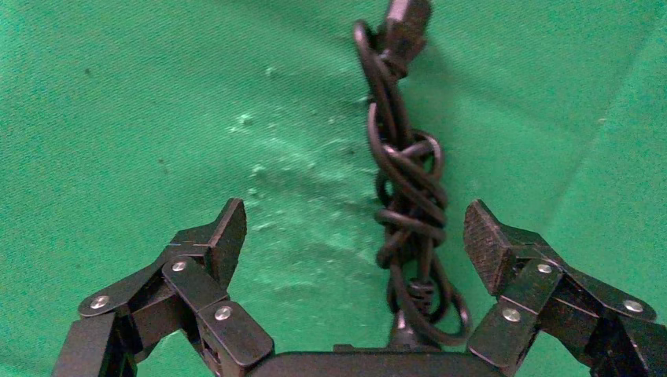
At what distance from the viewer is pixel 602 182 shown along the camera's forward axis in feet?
0.687

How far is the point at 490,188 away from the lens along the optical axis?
0.207 metres

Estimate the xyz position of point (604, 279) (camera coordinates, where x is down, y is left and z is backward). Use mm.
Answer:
(57, -179, -224)

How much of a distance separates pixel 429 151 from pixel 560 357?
0.615 ft

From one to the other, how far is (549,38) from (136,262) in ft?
0.904

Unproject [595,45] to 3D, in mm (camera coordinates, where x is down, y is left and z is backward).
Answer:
(-83, -147, -191)

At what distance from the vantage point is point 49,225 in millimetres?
203

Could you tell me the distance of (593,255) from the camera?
8.67 inches

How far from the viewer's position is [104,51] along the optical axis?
18.3 centimetres

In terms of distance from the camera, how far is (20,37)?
0.179 metres

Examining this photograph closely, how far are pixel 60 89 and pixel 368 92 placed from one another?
170 millimetres

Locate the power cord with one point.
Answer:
[408,197]

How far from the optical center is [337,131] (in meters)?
0.197

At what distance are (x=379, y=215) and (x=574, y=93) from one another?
5.37 inches

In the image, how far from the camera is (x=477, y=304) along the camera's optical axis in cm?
22.5
